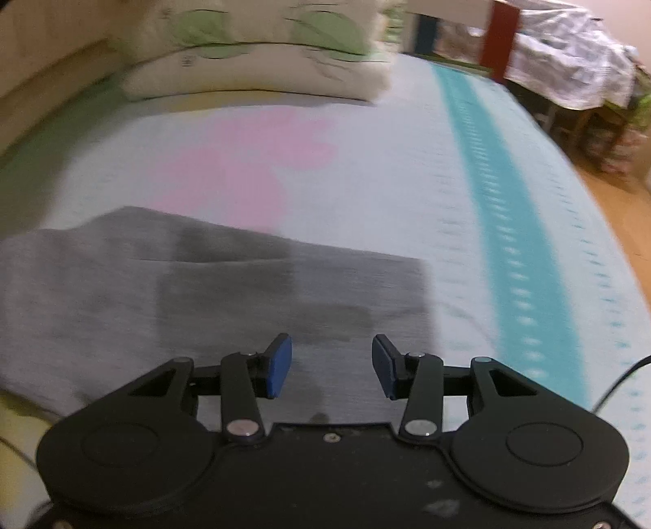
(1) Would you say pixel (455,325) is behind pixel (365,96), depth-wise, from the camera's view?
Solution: no
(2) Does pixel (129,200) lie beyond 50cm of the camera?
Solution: no
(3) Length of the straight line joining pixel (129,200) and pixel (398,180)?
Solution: I'd say 33.7cm.
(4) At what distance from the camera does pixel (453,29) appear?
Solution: It's about 90.6cm away.
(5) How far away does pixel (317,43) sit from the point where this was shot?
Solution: I'd say 42.8cm.
